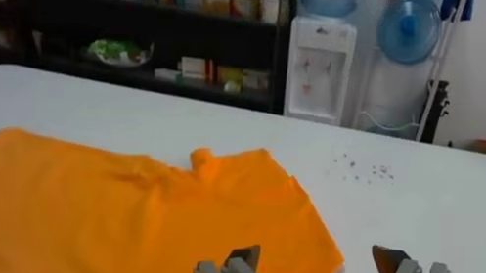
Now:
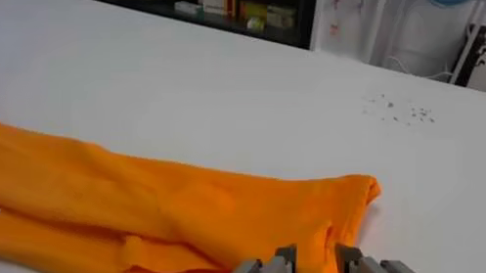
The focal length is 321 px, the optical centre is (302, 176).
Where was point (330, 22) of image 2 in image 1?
[301, 82]
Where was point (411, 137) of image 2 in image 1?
[372, 195]
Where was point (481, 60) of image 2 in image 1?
[445, 111]
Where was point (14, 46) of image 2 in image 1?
out of view
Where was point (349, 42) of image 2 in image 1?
[321, 100]
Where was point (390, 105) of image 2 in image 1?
[352, 164]
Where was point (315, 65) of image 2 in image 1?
[281, 128]
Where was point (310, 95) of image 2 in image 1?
[275, 159]
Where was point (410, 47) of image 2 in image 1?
[378, 102]
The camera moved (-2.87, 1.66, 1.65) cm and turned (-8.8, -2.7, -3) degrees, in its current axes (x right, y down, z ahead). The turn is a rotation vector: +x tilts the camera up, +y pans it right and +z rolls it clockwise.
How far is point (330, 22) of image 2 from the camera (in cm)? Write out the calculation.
In image 1: (301, 82)
Lens distortion: small
Without the rotation = (301, 82) rotated by (8.8, 2.7, 3) degrees = (323, 26)
Parallax in x = 323 - 330 = -7 px, too small to triangulate
Depth by eye: about 146.6 cm
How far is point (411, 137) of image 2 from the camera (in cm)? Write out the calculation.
In image 1: (372, 195)
Lens distortion: small
Without the rotation = (372, 195) rotated by (8.8, 2.7, 3) degrees = (388, 150)
Parallax in x = 388 - 411 = -23 px
Pixels from centre = 388 - 302 = 86 px
Depth = (focal length * move right - pixels from centre * move ahead) / parallax = (321 * (-2.87) - 86 * 1.65) / (-23) = (-921.27 - 141.9) / (-23) = -1063.17 / (-23) = 46.2 cm
